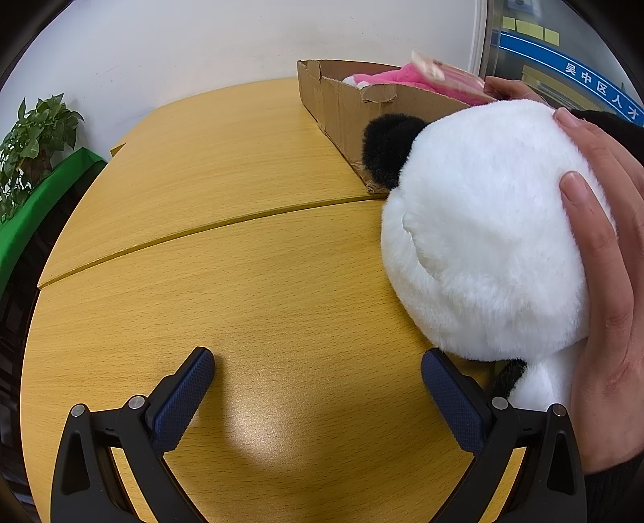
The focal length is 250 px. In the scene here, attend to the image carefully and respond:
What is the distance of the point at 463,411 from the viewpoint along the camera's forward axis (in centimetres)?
6.2

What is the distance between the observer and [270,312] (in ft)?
0.441

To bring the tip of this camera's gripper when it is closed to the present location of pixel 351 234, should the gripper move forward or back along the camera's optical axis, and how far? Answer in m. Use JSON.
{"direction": "forward", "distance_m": 0.039}

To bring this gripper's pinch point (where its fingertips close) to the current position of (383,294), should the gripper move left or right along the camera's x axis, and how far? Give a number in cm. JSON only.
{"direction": "right", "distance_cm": 3.9}

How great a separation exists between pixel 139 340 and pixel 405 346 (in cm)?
15.6

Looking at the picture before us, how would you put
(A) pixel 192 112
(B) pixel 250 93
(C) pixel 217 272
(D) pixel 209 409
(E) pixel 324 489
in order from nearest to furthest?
(E) pixel 324 489 → (D) pixel 209 409 → (C) pixel 217 272 → (A) pixel 192 112 → (B) pixel 250 93

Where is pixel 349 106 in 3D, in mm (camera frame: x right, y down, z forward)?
(28, -147, 176)

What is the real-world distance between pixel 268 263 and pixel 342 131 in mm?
158

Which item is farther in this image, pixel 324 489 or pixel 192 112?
pixel 192 112

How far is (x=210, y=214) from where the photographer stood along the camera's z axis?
185 mm

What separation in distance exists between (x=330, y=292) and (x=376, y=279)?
30mm

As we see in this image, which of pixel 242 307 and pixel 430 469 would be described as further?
pixel 242 307

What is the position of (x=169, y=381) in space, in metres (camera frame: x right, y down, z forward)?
(-0.056, 0.040, 0.076)

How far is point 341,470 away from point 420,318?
0.255 ft

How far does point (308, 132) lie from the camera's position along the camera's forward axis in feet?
0.933

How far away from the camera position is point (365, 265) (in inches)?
6.05

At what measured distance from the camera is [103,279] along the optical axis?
148 millimetres

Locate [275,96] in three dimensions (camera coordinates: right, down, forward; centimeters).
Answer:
(-9.1, -39.6, 43.6)

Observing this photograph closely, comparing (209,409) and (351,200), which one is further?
(351,200)

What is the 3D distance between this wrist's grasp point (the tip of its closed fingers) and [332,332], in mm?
10

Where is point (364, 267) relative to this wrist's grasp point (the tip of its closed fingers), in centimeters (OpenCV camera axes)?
(2.9, -4.0, 2.2)

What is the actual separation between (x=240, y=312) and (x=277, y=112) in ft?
1.206

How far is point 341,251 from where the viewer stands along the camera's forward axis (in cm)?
16.0

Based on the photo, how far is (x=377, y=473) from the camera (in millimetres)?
83

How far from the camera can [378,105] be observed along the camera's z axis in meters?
0.140

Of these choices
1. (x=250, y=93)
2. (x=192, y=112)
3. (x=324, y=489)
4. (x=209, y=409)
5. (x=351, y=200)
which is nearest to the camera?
(x=324, y=489)
